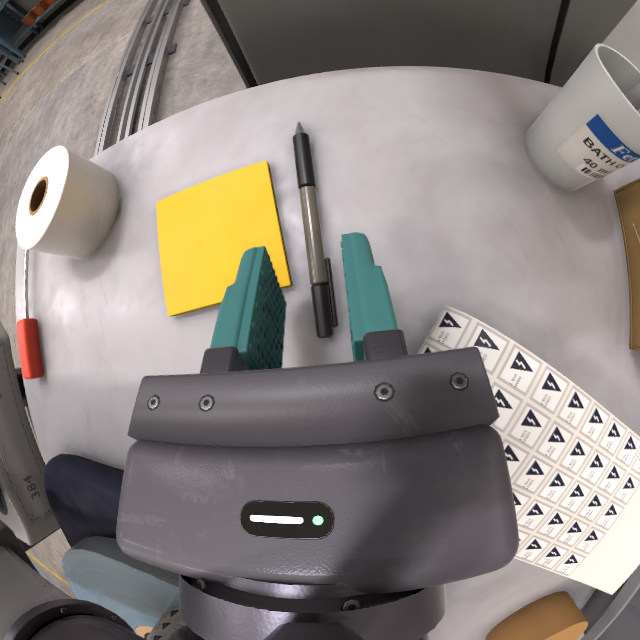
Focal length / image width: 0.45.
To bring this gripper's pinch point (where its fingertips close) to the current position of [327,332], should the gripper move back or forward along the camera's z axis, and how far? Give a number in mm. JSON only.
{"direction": "forward", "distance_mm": 30}

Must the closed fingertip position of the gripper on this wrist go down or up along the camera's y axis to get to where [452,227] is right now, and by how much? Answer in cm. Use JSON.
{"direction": "up", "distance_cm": 3.5}

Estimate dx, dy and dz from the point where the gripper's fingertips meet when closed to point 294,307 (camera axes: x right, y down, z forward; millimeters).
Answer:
(-11, 14, 41)

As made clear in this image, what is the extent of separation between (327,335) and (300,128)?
13.3 cm

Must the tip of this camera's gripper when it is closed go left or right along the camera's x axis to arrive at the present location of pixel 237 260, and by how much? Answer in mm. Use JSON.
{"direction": "left", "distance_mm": 45}

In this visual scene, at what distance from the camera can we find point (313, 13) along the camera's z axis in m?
0.16

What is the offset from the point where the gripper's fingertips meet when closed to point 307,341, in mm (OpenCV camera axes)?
(-3, 34, 41)

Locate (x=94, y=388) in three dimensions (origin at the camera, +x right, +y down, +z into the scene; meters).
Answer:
(-0.193, 0.059, 0.192)

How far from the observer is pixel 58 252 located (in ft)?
0.52

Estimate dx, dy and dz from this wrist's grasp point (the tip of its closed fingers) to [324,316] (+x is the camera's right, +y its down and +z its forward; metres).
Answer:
(0.007, 0.019, 0.030)

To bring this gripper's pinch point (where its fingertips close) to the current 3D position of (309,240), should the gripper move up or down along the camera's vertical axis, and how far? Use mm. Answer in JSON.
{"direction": "up", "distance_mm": 23}

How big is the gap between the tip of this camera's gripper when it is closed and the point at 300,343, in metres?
0.06

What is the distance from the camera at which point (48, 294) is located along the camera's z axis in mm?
199

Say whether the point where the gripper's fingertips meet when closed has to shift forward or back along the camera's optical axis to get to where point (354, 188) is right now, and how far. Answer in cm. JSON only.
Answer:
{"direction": "forward", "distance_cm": 3.6}

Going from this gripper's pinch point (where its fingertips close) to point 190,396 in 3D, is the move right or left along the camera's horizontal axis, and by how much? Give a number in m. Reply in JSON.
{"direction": "left", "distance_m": 0.030}

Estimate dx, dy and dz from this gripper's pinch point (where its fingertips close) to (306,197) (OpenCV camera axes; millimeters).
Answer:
(-4, -50, 29)

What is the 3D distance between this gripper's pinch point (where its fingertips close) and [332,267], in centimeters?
4.1

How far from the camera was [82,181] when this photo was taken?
14.2cm
